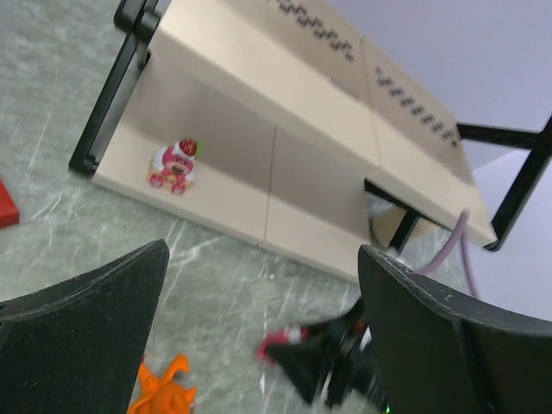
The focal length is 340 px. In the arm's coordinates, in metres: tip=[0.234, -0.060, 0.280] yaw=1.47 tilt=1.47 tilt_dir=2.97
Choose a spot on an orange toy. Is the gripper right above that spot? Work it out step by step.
Orange toy: pixel (164, 397)
Going straight down, the gripper lands at: (108, 342)
Error right in the picture ≈ 0.052 m
Error up in the picture ≈ -0.047 m
Picture right, in the arm's axes = (cos(yaw), sin(yaw)) = (cos(1.47), sin(1.47)) = (0.101, 0.995)
Picture up, in the arm's axes = (-sin(yaw), cos(yaw)) = (-0.995, 0.101)
Move = error right × picture right + error up × picture up = 0.052 × (0.101, 0.995) + (-0.047) × (-0.995, 0.101) = (0.052, 0.047) m
New position = tip + move = (0.234, -0.060) + (0.052, 0.047) = (0.286, -0.013) m
Length of the move = √(0.052² + 0.047²) = 0.070 m
Lined up (within 0.02 m)? 0.070 ≥ 0.02, so no
